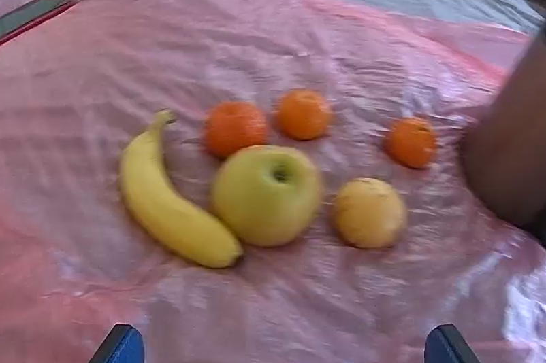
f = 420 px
- If this image were shown on a transparent display and viewed from its front, is the phone to the left or right of the pale yellow round fruit seen at (370, 213)?
= left
- Suppose two grippers wait at opposite side edges of the image. Which one, left or right, has the longer reach to the banana?
= right
- If motion from the phone's position to the pale yellow round fruit seen at (370, 213)'s position continued one more equal step, would it end up to the right or left of the pale yellow round fruit seen at (370, 213)?
= right
- If you flipped this picture across its horizontal axis, on which side of the banana would the yellow-green apple be: right or left?
= right
- Which would a tape measure from the camera show a smaller reading for, the banana or the phone?
= the banana
- Assuming the phone and the banana were identical in real size, which would cover more pixels, the phone or the banana?
= the banana
